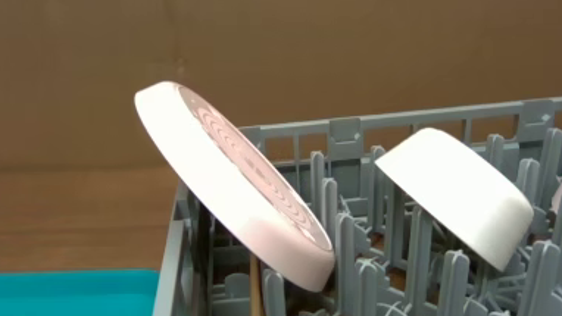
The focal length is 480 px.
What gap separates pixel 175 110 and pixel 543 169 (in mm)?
345

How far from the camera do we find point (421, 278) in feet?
1.097

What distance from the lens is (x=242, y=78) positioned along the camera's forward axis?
0.597 m

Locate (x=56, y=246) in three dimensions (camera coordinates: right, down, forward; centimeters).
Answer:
(-22.9, 9.0, 47.1)

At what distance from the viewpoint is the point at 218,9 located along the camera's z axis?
56.4cm

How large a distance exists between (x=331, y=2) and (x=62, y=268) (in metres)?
0.407

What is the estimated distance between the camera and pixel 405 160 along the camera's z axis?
1.106 ft

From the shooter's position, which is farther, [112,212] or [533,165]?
[112,212]

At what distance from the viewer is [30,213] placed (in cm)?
53.8

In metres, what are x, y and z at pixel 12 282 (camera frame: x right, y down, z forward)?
(-0.231, 0.108, 0.393)

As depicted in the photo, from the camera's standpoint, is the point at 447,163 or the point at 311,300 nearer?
the point at 447,163

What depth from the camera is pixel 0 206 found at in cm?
55.8

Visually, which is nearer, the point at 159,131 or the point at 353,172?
the point at 159,131

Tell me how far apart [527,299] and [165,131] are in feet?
0.770

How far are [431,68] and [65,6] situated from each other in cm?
44.6

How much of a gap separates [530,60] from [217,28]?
37.6 centimetres

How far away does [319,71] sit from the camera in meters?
0.593

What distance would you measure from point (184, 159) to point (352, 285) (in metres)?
0.159

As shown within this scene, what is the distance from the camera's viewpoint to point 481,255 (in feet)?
0.985

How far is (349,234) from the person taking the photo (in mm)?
315

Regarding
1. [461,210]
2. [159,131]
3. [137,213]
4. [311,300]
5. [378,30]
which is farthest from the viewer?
[378,30]

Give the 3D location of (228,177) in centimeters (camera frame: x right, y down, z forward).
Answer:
(-2.8, 1.0, 24.9)

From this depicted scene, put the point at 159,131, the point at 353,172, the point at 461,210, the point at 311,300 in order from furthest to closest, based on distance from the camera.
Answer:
the point at 353,172, the point at 311,300, the point at 461,210, the point at 159,131
